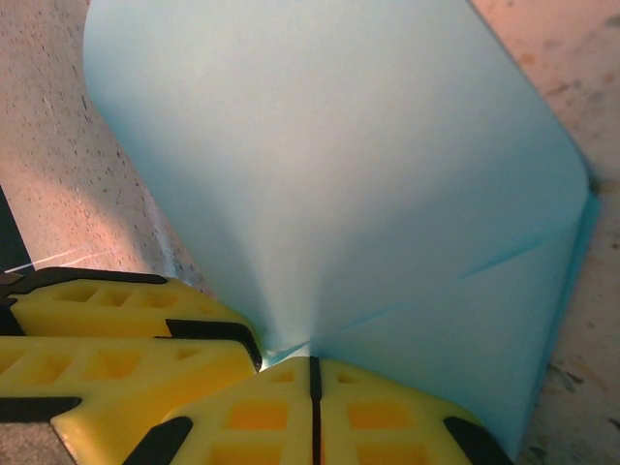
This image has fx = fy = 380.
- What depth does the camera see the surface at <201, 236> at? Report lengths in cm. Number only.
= 11.5
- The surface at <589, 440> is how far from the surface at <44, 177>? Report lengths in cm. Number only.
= 30.8
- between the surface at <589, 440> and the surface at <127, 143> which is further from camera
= surface at <127, 143>
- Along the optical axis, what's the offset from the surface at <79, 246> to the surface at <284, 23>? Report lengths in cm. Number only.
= -17.9
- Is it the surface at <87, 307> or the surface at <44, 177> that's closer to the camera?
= surface at <87, 307>
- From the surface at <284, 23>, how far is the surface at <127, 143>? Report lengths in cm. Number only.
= 9.0
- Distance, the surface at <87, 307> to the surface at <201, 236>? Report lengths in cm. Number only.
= 3.6
